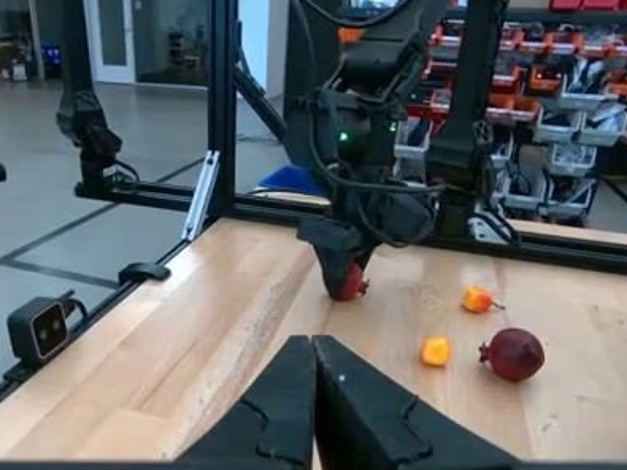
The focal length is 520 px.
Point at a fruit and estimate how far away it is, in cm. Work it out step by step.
Location: (511, 353)
Endpoints: (495, 372), (532, 335)
Size in pixels = √((532 − 495)² + (372 − 335)²) = 52 px
Real size ≈ 4.7 cm
Depth = focal length × real size / size in pixels = 520 × 4.7 / 52 = 47.0 cm
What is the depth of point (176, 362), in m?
0.488
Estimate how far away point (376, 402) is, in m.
0.073
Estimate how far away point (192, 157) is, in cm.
359.5
